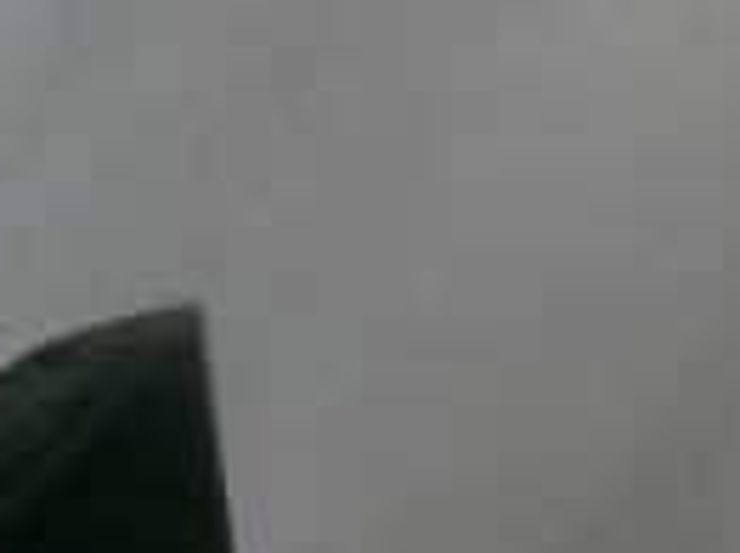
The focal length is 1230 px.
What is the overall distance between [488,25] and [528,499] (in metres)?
0.068

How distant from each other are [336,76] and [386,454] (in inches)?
2.11

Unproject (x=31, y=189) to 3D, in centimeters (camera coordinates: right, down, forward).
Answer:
(-4.5, -1.2, 18.3)

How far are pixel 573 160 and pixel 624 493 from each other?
1.91 inches

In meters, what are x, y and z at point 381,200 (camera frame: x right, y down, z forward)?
(0.002, -0.011, 0.176)

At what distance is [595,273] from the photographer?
17.3cm

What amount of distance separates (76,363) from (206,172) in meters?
0.093

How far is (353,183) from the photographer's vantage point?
6.96 inches

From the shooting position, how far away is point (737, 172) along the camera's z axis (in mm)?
169

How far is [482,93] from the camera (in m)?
0.174

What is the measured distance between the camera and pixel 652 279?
0.172 metres

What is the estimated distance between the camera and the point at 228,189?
0.179 meters

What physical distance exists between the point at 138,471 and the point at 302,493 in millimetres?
95

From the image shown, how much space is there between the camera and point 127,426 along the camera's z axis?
0.279 ft

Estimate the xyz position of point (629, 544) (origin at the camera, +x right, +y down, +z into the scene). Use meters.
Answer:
(0.037, 0.039, 0.174)

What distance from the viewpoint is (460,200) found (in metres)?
0.175

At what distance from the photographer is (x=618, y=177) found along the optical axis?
0.563 feet
